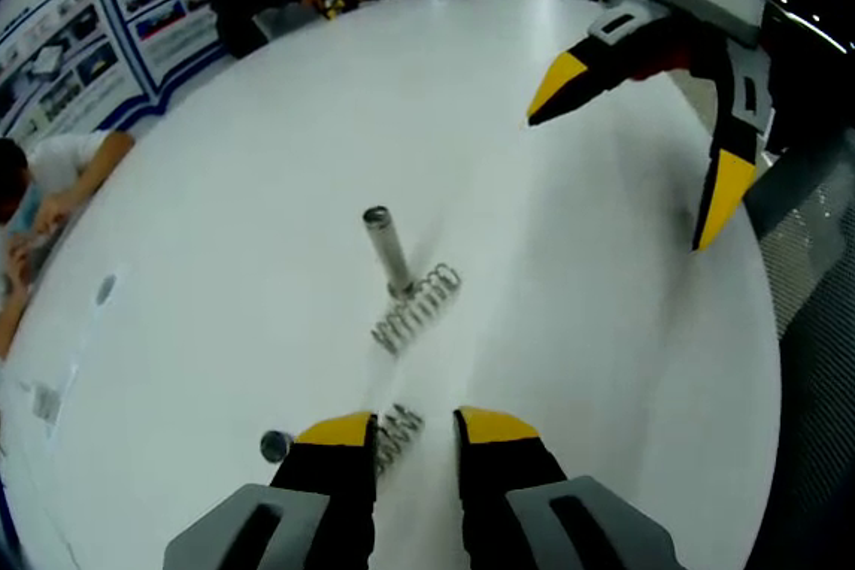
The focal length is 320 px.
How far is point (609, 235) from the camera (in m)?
0.17
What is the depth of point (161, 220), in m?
0.28
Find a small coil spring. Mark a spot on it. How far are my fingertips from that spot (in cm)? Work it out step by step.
Where the fingertips would meet: pixel (418, 412), depth ≈ 11.6 cm
Small coil spring: pixel (417, 309), depth ≈ 16.1 cm
Ahead = object depth - fingertip depth = 16.1 - 11.6 = 4.5 cm
Right of the fingertips ≈ 0.0 cm
Down from the fingertips ≈ -3.5 cm
Straight-line distance = √(ahead² + right² + down²) = √(4.5² + 0.0² + (-3.5)²) = 5.7 cm
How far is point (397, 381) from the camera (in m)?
0.14
